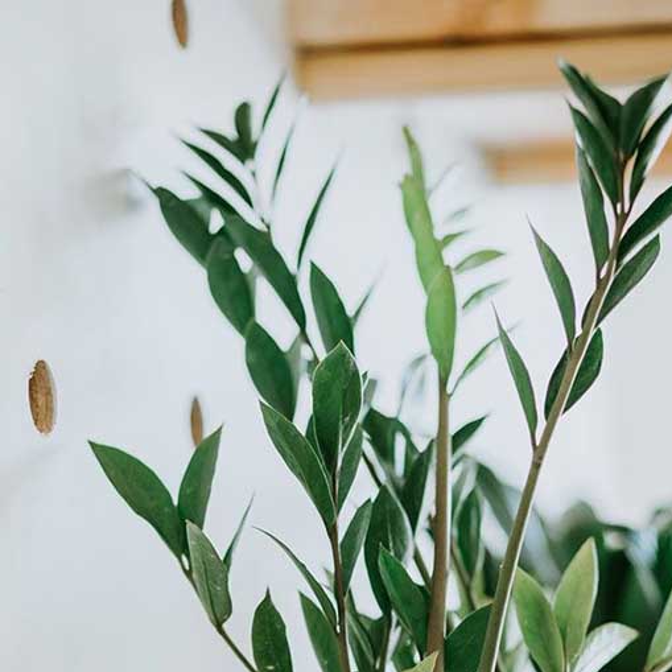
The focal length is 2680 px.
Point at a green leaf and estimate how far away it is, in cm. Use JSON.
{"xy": [336, 403], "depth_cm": 106.7}
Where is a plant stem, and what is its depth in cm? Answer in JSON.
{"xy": [502, 602], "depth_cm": 106.7}
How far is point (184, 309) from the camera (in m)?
1.26
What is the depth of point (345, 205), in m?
1.46
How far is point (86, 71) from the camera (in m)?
1.18
